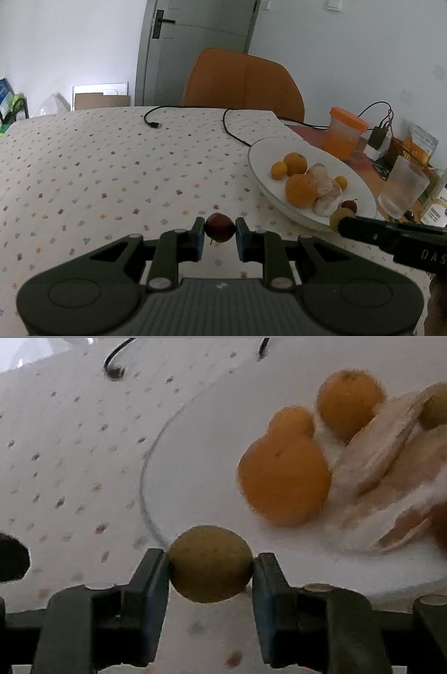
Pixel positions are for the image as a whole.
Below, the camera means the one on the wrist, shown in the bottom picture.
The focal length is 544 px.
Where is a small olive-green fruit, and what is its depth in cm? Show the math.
Position in the image: (209, 562)
Edges: (209, 525), (209, 603)
Size in the image = 603 - 525 = 78 px
Actual size ~ 2.0 cm
Depth = focal length * actual size / size in the image = 544 * 2.0 / 78 = 13.9 cm
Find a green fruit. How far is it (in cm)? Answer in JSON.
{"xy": [442, 405], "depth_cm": 26.5}
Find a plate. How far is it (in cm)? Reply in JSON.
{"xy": [176, 456], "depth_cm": 28.2}
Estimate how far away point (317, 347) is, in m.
0.33
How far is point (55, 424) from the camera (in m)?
0.44
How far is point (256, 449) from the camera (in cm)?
25.0
